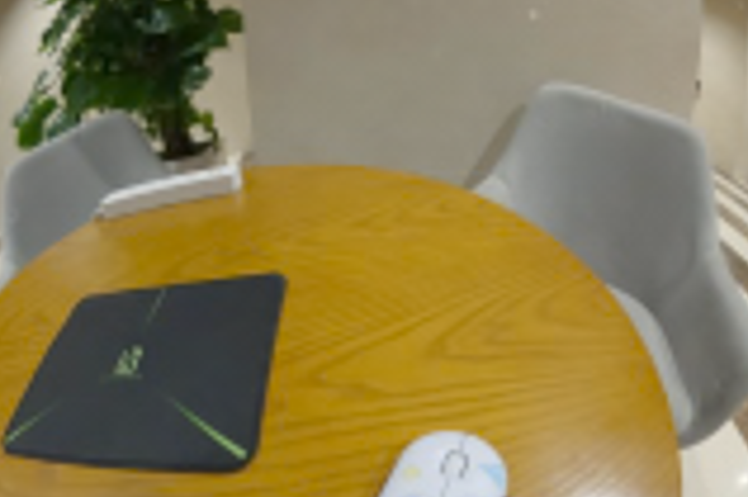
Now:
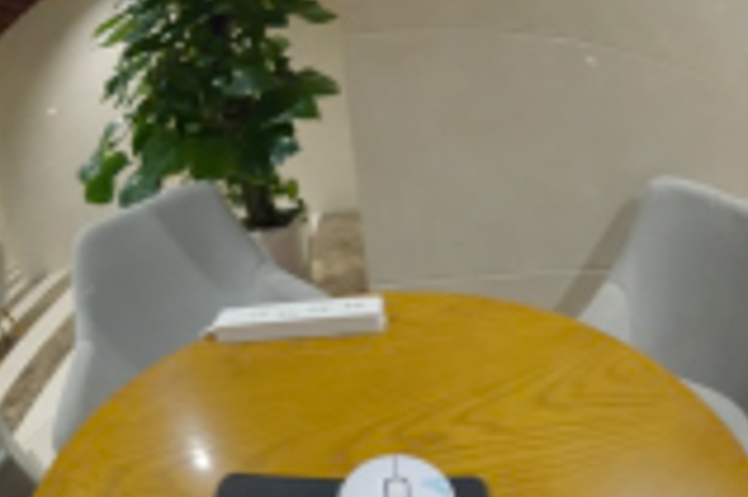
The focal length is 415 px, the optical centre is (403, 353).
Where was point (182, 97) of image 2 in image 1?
[107, 39]
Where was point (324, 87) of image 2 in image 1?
[239, 24]
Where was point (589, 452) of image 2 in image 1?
[400, 259]
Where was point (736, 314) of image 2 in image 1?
[632, 211]
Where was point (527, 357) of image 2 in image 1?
[362, 199]
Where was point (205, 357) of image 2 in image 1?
[90, 236]
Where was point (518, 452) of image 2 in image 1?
[328, 259]
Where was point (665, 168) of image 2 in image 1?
[560, 78]
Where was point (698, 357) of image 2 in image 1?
[593, 253]
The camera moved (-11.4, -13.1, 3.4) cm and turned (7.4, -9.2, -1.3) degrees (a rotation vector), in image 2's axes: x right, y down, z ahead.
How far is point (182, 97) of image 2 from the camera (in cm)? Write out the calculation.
Match in image 1: (107, 39)
Lens distortion: too large to triangulate
Depth by eye ≈ 104.1 cm
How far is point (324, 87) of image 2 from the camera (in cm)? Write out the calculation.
Match in image 1: (239, 24)
Lens distortion: too large to triangulate
Depth by eye ≈ 134.1 cm
